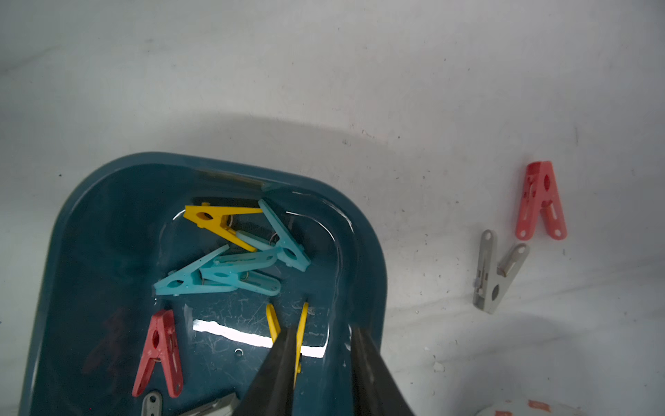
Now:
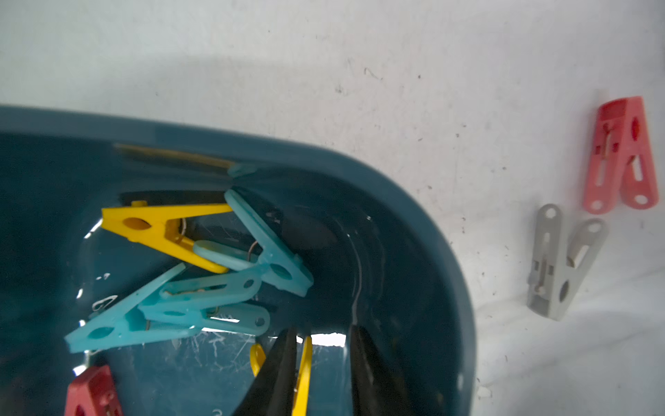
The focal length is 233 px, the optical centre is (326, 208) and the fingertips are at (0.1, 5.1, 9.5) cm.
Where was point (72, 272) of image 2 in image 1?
[161, 243]
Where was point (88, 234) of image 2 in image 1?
[173, 221]
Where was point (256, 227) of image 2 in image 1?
[276, 224]
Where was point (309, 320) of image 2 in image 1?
[307, 289]
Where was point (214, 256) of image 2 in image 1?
[249, 240]
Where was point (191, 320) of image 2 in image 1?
[231, 281]
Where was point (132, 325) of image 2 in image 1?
[194, 281]
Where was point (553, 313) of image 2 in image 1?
[487, 308]
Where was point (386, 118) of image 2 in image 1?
[375, 162]
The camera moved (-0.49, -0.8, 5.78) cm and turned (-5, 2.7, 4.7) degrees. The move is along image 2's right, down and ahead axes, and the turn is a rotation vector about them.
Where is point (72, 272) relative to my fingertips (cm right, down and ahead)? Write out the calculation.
Match in image 1: (161, 243)
Lens distortion: small
Corrected for the turn = (161, 243) rotated by (5, -2.7, -4.7) degrees = (149, 237)
Parallax in x = 149 − 72 = 77 px
Pixels from centre = 149 − 326 = -177 px
Depth = (focal length × move right − pixels from centre × move ahead) / parallax = (233 × (-0.49) − (-177) × 5.78) / 77 = (-114.17 − (-1023.06)) / 77 = 908.89 / 77 = 11.8 cm
Right of the camera ≈ -12.9 cm
Down from the camera ≈ 3.0 cm
From the fingertips = (right, down, depth) − fingertips = (-12.9, 3.0, 11.8) − (0.1, 5.1, 9.5) = (-13.0, -2.1, 2.3) cm
Between the fingers? no
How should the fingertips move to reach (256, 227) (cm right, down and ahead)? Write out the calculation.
Match in image 1: (276, 224)
Lens distortion: small
Corrected for the turn = (276, 224) rotated by (5, -2.7, -4.7) degrees = (265, 208)
Parallax in y = 208 − 227 = -19 px
Pixels from centre = 208 − 208 = 0 px
Depth = (focal length × move down − pixels from centre × move ahead) / parallax = (233 × (-0.8) − 0 × 5.78) / (-19) = (-186.4 − 0) / (-19) = -186.4 / (-19) = 9.8 cm
Right of the camera = (x − centre x) × depth / focal length = (256 − 326) × 9.8 / 233 = -2.9 cm
Down from the camera = (y − centre y) × depth / focal length = (227 − 208) × 9.8 / 233 = 0.8 cm
From the fingertips = (right, down, depth) − fingertips = (-2.9, 0.8, 9.8) − (0.1, 5.1, 9.5) = (-3.0, -4.3, 0.3) cm
Between the fingers? no
